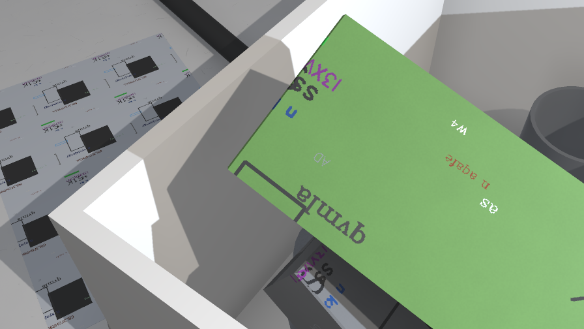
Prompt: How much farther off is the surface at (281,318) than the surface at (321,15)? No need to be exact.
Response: 11 centimetres.

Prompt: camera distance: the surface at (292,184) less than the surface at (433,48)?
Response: Yes.

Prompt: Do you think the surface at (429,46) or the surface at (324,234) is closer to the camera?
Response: The surface at (324,234).

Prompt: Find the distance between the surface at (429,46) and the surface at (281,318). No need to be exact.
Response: 27 centimetres.

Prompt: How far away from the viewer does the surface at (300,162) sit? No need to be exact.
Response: 23 centimetres.

